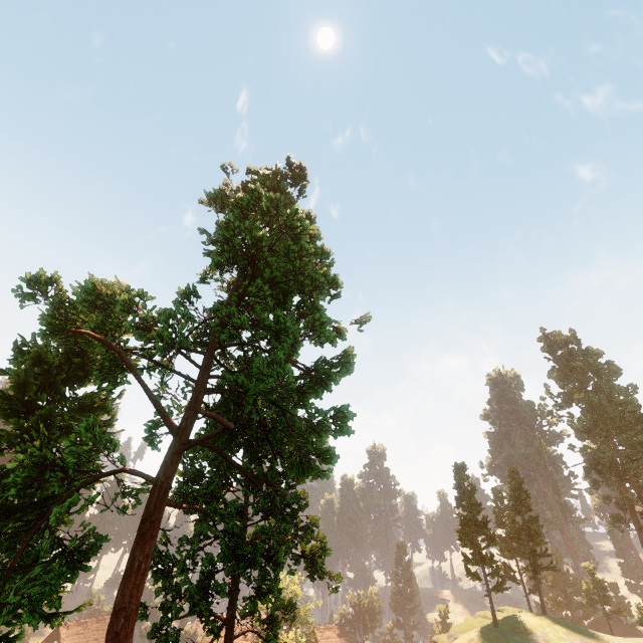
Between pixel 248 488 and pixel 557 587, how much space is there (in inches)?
2930

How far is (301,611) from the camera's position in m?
54.0

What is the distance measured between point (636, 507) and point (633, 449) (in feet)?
166

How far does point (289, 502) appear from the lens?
19.5 m

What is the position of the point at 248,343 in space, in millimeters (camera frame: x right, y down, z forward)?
(-3834, 1137, 16922)

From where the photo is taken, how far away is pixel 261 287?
16.6m

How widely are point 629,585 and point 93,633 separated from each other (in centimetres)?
11418

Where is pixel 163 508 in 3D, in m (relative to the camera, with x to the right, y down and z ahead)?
(-5.96, 7.06, 12.12)

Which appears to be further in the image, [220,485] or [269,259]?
[220,485]

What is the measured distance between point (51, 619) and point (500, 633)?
40.9 m

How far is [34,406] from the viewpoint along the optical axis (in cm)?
1645

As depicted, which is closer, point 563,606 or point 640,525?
point 640,525

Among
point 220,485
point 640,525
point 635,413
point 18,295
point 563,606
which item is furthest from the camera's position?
point 563,606

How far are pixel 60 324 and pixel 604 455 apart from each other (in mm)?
68228

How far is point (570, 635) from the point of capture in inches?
1312

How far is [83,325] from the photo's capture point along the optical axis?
17.1m

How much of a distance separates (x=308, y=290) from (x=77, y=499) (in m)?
14.0

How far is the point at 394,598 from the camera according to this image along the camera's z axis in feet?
251

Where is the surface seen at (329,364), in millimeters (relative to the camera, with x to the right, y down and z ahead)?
(345, 1957, 14734)

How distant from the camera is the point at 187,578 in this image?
55.2ft

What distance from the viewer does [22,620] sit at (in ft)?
31.8

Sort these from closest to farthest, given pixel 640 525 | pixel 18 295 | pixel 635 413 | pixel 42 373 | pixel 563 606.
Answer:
1. pixel 18 295
2. pixel 42 373
3. pixel 640 525
4. pixel 635 413
5. pixel 563 606

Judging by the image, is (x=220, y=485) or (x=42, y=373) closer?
(x=42, y=373)
